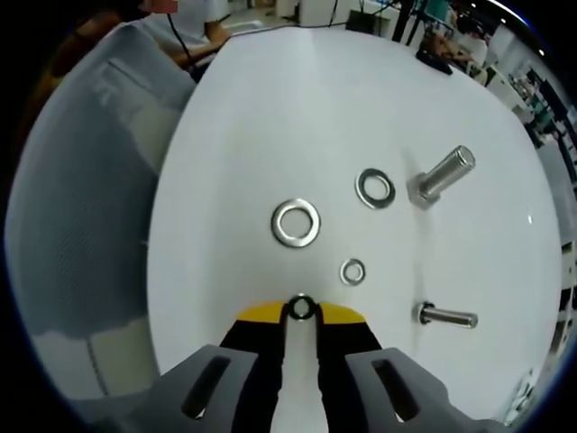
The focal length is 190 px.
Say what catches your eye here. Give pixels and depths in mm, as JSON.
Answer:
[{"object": "large upright bolt", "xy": [442, 177], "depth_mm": 106}, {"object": "small bolt", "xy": [444, 316], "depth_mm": 82}]

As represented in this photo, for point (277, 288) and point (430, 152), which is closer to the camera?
point (277, 288)

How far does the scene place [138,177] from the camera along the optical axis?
0.141 metres

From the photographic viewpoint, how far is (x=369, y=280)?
125 mm

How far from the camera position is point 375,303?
0.394 ft

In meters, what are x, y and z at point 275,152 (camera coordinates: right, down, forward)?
(-0.016, -0.058, 0.155)

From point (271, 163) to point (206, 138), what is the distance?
0.076 m

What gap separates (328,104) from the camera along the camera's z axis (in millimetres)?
173

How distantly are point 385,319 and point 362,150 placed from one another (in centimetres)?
14.2

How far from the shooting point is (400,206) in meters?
0.141

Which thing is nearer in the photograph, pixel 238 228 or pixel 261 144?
pixel 238 228

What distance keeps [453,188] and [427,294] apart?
0.114 m

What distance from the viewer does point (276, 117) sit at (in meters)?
0.167

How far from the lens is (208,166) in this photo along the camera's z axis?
15.2 centimetres

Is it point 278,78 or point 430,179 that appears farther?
point 278,78

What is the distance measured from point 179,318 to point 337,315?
0.120 meters

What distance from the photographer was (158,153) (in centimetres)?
16.6

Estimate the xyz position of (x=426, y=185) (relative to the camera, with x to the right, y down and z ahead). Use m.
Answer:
(0.106, -0.028, 0.125)
